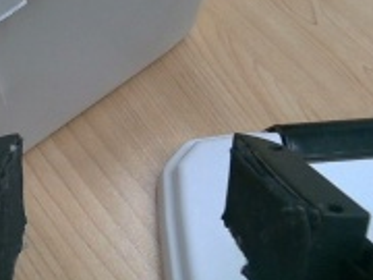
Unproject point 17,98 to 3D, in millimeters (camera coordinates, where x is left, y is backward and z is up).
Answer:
(69, -176, 17)

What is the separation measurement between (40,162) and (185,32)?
108 millimetres

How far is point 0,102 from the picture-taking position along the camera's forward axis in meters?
0.167

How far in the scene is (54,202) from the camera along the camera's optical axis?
220 mm

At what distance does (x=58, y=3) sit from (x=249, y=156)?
3.50 inches

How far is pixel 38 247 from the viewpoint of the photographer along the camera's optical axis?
0.209 m

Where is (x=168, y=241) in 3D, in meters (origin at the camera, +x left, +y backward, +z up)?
(0.009, -0.206, -0.046)

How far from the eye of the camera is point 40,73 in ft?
0.570

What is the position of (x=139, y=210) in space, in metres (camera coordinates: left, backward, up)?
(0.024, -0.227, -0.035)

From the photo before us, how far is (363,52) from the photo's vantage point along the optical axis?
11.60 inches

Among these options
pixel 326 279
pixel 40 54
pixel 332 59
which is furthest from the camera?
pixel 332 59

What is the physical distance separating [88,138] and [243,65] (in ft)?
0.334

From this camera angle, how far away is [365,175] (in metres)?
0.225

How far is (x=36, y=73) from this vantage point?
0.171m

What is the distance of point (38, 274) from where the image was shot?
204mm

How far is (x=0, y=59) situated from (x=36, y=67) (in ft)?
0.072

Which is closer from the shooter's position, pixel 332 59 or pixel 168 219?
pixel 168 219

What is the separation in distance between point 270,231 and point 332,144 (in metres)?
0.151

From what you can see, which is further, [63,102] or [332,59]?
[332,59]

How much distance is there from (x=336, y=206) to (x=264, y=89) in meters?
0.196

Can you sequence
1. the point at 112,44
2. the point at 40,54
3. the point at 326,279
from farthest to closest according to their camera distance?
the point at 112,44 > the point at 40,54 > the point at 326,279

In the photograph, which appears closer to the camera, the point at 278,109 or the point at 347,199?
the point at 347,199

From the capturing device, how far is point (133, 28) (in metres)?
0.205
